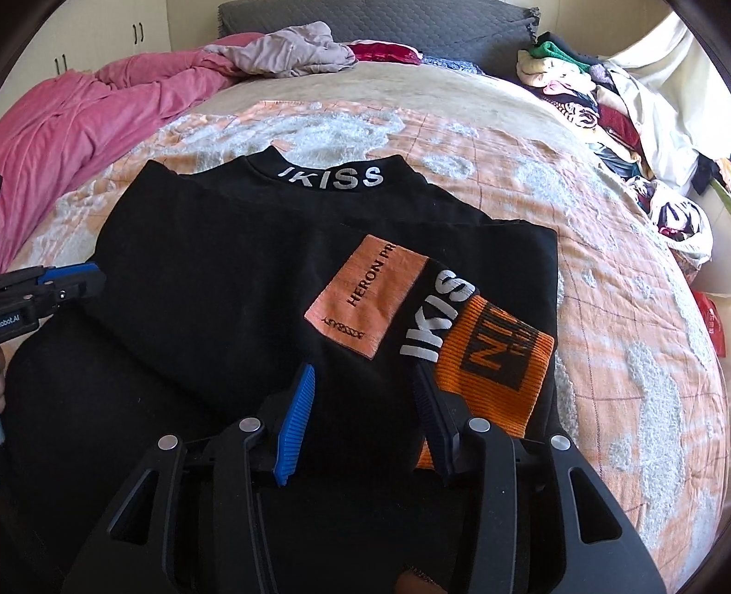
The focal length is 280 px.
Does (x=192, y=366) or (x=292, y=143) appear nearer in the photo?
(x=192, y=366)

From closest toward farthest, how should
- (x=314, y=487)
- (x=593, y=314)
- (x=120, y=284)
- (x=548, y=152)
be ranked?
(x=314, y=487), (x=120, y=284), (x=593, y=314), (x=548, y=152)

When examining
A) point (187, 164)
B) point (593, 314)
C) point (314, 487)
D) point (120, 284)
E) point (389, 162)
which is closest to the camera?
point (314, 487)

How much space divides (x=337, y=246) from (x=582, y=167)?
0.491 m

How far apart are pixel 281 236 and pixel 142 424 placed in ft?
0.446

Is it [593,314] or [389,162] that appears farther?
[389,162]

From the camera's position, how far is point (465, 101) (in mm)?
543

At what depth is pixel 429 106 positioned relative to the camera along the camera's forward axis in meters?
0.468

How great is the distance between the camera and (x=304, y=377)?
0.340ft

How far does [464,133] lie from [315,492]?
18.42 inches

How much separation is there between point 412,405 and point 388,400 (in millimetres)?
10

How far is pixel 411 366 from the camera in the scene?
0.120 meters

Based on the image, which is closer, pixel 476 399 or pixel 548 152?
pixel 476 399

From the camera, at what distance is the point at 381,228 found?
0.187 metres

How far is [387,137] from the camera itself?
1.060 feet

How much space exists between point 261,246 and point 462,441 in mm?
149

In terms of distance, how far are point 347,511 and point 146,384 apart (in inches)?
4.70

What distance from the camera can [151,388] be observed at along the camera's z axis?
0.112m

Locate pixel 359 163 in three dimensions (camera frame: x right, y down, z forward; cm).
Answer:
(-0.5, -11.2, 21.9)

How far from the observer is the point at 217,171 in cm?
23.5

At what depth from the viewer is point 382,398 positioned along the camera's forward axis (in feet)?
0.352

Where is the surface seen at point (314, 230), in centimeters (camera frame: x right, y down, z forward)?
(-3.2, -4.2, 17.2)

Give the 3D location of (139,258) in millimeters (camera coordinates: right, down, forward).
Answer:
(-150, -26, 143)
